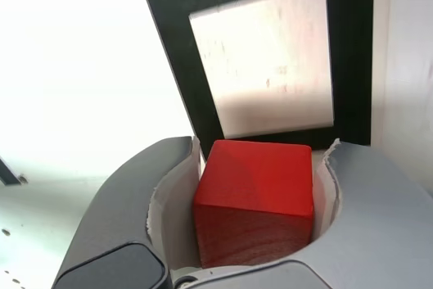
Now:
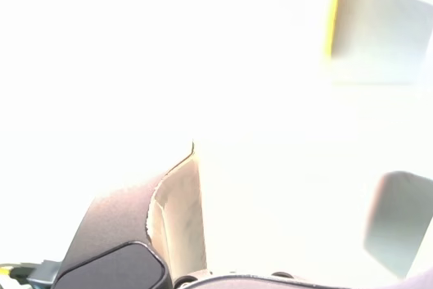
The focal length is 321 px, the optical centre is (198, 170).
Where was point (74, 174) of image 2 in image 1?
out of view
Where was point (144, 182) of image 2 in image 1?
moved
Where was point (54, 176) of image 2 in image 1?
out of view
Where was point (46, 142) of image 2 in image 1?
out of view
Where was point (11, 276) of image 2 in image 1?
out of view
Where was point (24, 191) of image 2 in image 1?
out of view
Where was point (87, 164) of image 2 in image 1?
out of view
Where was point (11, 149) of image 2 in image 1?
out of view
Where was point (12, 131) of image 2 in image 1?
out of view
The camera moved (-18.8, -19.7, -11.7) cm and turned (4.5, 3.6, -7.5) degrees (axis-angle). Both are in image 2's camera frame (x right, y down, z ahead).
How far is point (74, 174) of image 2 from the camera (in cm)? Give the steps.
Same point in image 1: out of view, so can't triangulate
Estimated depth ≈ 28.0 cm
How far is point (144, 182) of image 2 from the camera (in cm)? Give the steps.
Same point in image 1: it moved, so can't triangulate
Estimated depth ≈ 8.9 cm
